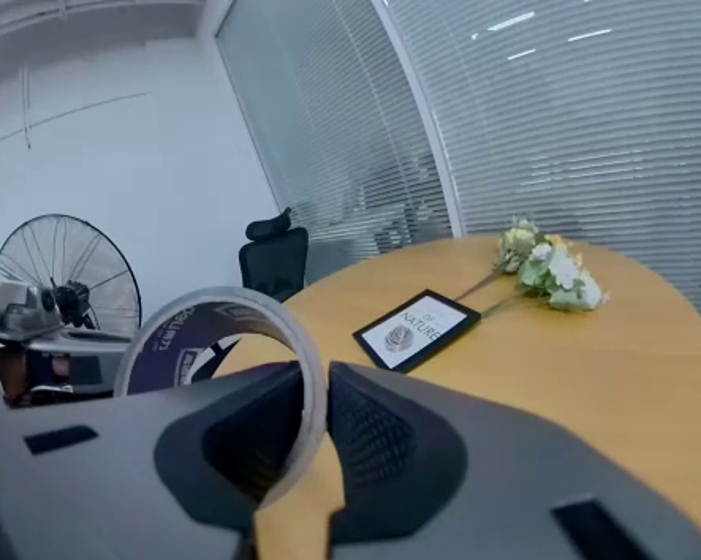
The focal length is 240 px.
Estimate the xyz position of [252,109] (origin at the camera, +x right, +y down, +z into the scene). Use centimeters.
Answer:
(-58.1, -103.9, 115.4)

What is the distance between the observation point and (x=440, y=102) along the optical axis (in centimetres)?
62.8

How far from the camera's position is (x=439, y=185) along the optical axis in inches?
31.59

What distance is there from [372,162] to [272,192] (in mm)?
806

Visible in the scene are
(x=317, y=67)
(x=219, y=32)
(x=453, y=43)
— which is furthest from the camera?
(x=219, y=32)

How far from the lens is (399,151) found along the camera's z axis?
822 mm

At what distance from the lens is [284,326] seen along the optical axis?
0.357ft

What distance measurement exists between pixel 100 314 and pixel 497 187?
5.423ft

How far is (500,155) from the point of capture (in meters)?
0.618

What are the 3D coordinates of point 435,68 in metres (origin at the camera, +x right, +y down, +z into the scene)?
(0.295, -0.644, 0.569)

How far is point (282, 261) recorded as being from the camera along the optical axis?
128.4 cm

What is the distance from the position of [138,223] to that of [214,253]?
0.498m

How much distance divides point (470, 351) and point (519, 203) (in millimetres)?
555

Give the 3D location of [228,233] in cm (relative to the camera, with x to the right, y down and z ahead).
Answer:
(-77.4, -28.7, 137.1)

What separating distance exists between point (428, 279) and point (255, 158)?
53.30 inches

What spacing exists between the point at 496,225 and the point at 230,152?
1.538 metres

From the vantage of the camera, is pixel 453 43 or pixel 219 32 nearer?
pixel 453 43

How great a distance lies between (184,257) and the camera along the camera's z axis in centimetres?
122.0

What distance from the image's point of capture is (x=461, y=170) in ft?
2.353

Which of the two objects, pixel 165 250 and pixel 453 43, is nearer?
pixel 453 43

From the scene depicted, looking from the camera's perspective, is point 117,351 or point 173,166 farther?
point 173,166

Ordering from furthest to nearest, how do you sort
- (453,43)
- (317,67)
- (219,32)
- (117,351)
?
(219,32) → (317,67) → (453,43) → (117,351)

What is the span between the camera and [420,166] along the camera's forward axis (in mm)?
809
